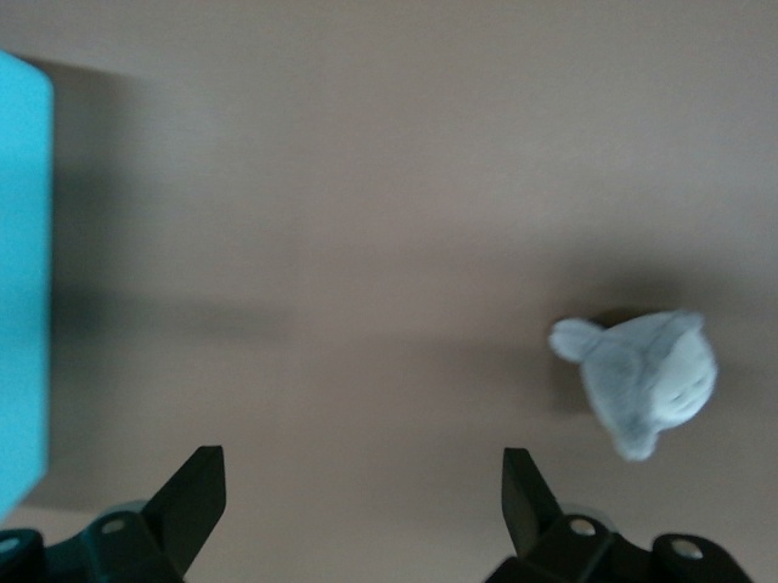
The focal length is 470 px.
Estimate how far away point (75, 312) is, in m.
0.334
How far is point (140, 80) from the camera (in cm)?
30.5
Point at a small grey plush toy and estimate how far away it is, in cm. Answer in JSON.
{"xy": [649, 364], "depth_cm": 31.1}
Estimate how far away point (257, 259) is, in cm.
33.7
